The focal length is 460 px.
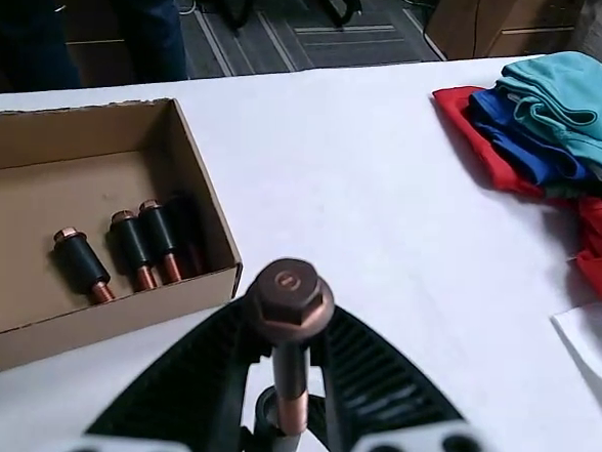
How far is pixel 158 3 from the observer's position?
0.908 m

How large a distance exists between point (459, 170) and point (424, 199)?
6.3cm

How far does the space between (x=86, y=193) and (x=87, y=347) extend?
0.392 feet

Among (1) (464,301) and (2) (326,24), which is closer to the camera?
(1) (464,301)

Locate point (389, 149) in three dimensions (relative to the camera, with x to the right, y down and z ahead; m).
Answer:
(0.088, -0.076, 0.456)

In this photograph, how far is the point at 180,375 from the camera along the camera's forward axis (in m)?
0.096

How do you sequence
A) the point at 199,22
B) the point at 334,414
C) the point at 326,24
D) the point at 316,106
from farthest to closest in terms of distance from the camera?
the point at 326,24
the point at 199,22
the point at 316,106
the point at 334,414

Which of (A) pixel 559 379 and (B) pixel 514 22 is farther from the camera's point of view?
(B) pixel 514 22

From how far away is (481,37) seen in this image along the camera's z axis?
192.8cm

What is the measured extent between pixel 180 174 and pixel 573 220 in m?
0.376

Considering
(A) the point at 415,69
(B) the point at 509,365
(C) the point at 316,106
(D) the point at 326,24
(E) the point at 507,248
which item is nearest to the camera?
(B) the point at 509,365

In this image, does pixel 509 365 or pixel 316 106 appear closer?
pixel 509 365

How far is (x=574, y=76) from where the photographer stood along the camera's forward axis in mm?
486

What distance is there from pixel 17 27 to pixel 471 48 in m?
1.777

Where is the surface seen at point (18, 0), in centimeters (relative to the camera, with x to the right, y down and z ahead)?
(-42.8, -34.2, 70.7)

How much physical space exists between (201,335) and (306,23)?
2117 millimetres

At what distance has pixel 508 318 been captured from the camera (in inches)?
14.68

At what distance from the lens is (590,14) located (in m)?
1.779

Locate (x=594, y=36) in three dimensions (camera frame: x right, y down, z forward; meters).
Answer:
(1.132, -0.731, 1.767)

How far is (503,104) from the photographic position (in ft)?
1.612

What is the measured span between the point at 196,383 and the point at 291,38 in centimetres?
199.2

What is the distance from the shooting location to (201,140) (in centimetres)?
40.7

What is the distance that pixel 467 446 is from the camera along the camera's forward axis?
0.250 ft
